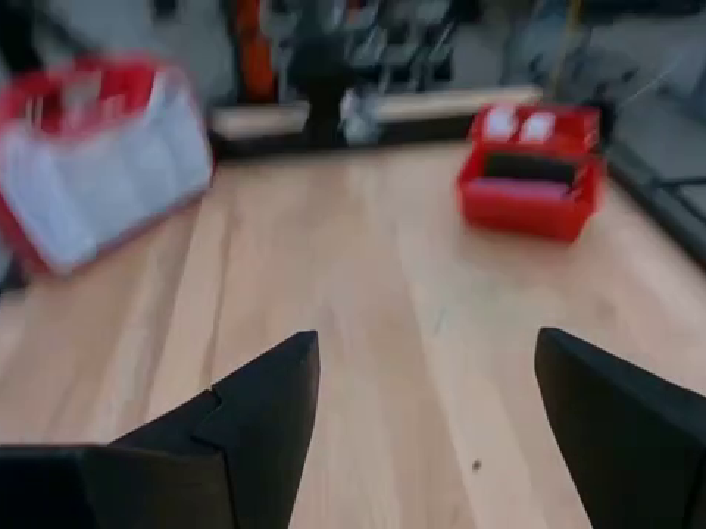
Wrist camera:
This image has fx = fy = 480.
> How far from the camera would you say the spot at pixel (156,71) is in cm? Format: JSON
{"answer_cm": 55.0}
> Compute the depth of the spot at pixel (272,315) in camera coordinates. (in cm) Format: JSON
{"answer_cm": 47.0}
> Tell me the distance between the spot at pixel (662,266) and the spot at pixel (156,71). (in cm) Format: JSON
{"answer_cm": 59.3}
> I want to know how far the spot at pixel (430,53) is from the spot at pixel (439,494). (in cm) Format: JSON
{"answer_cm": 226.2}
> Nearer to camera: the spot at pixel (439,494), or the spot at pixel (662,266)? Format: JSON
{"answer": "spot at pixel (439,494)"}
